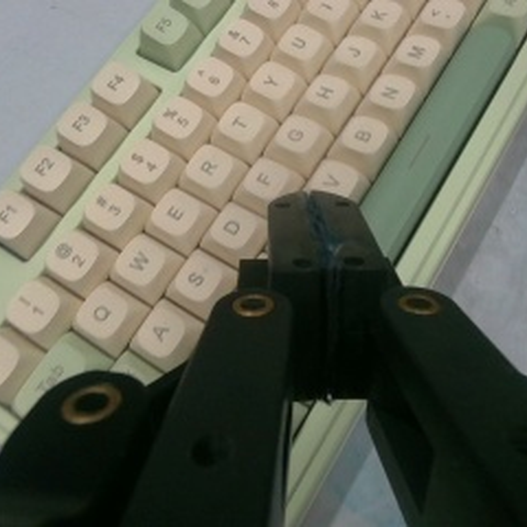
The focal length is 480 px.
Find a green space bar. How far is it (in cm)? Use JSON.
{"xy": [431, 141], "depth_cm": 14.9}
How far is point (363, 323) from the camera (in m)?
0.09
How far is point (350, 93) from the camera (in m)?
0.16
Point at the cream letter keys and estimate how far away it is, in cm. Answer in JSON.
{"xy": [181, 220], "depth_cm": 14.9}
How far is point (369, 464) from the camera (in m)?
0.14
